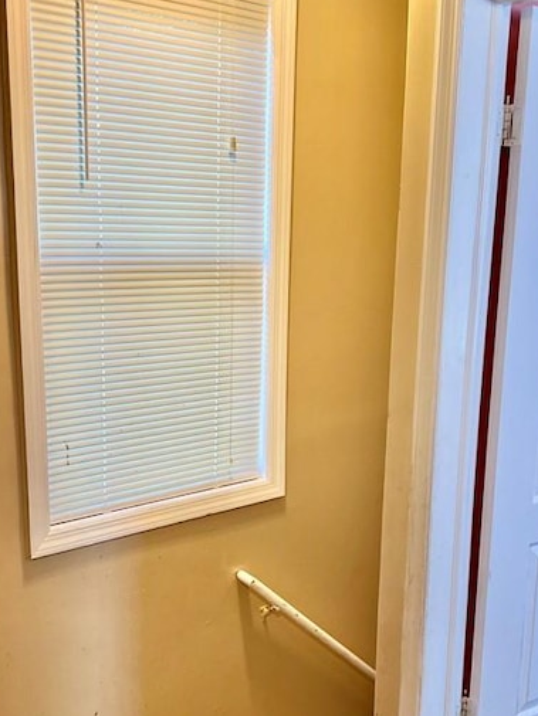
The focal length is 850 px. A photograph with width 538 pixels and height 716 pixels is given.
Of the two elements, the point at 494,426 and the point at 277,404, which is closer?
the point at 494,426

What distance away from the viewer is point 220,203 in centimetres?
247

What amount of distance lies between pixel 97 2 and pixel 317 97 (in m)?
0.75

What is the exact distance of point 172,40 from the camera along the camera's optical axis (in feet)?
7.60

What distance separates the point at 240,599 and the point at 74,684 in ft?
1.92

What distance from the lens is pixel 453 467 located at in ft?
6.46

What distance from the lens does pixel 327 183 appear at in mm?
2707

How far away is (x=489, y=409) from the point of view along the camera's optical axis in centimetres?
202

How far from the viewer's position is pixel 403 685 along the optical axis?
205 centimetres

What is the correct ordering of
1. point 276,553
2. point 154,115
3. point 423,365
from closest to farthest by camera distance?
point 423,365
point 154,115
point 276,553

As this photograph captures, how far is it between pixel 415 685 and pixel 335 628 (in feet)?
3.14

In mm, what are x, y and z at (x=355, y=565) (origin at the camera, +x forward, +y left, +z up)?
(3009, -313, -750)

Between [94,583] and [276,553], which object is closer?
[94,583]

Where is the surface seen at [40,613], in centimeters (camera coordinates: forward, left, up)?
(226, 61, -69)

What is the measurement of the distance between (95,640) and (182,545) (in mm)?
364

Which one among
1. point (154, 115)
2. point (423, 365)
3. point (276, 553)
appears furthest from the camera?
point (276, 553)

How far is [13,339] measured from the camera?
2130mm

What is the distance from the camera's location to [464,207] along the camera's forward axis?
6.15 ft

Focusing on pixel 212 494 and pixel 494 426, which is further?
pixel 212 494

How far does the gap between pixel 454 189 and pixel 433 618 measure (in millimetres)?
1017

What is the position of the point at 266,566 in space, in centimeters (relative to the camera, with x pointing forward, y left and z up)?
(275, 1, -69)

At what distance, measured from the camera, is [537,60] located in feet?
6.27

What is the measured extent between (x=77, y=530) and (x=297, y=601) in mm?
909
